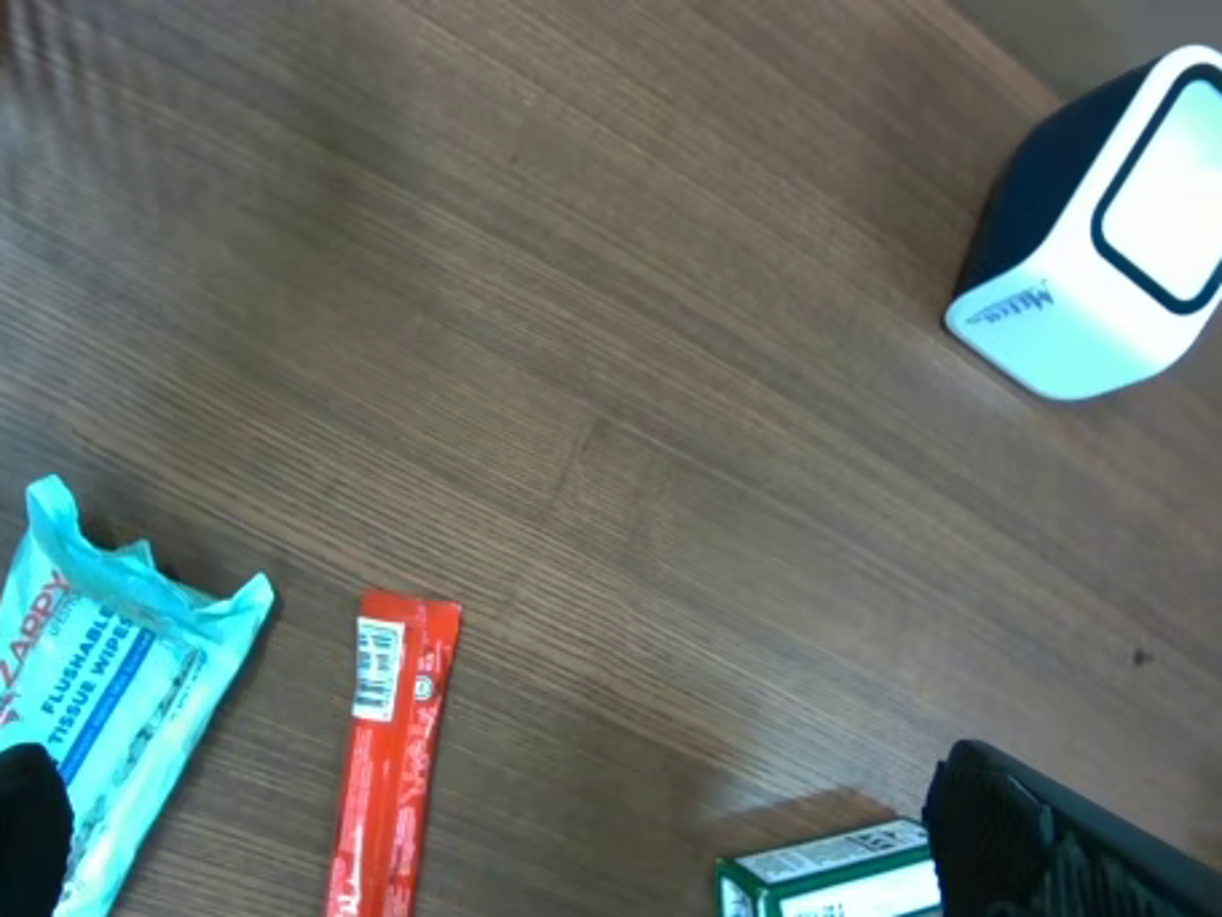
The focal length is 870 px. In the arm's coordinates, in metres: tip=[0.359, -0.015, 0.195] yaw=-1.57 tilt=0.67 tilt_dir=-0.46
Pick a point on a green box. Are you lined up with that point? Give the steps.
Green box: at (807, 894)
Where the gripper would land, going straight down: (293, 661)
Offset right in the image ≈ 0.179 m
Offset up in the image ≈ -0.082 m
Image right, in the arm's axes = (cos(yaw), sin(yaw)) = (cos(-1.57), sin(-1.57)) = (0.001, -1.000)
Image up, in the arm's axes = (-sin(yaw), cos(yaw)) = (1.000, 0.001)
Move = offset right * image right + offset up * image up = 0.179 * (0.001, -1.000) + (-0.082) * (1.000, 0.001) = (-0.082, -0.179) m
New position = tip + move = (0.359, -0.015) + (-0.082, -0.179) = (0.277, -0.194) m
Length of the move = sqrt((-0.082)^2 + (-0.179)^2) = 0.197 m
Lined up (within 0.02 m)? 0.197 >= 0.02, so no
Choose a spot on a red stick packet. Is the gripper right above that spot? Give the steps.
Red stick packet: at (408, 628)
Where the gripper would land, going straight down: (293, 661)
Offset right in the image ≈ 0.037 m
Offset up in the image ≈ 0.011 m
Image right, in the arm's axes = (cos(yaw), sin(yaw)) = (cos(-1.57), sin(-1.57)) = (0.001, -1.000)
Image up, in the arm's axes = (-sin(yaw), cos(yaw)) = (1.000, 0.001)
Move = offset right * image right + offset up * image up = 0.037 * (0.001, -1.000) + 0.011 * (1.000, 0.001) = (0.011, -0.037) m
New position = tip + move = (0.359, -0.015) + (0.011, -0.037) = (0.370, -0.052) m
Length of the move = sqrt(0.011^2 + (-0.037)^2) = 0.039 m
Lined up (within 0.02 m)? 0.039 >= 0.02, so no
